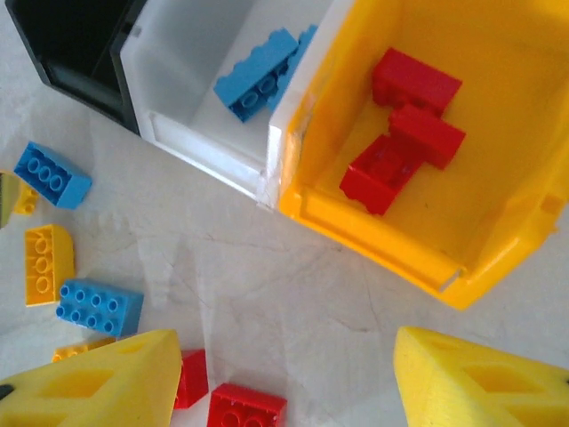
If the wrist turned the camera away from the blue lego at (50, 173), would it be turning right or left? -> right
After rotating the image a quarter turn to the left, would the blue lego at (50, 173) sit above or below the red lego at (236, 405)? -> below
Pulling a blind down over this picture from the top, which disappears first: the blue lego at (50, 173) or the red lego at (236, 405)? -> the blue lego
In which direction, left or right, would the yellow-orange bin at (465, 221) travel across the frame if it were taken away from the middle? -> right
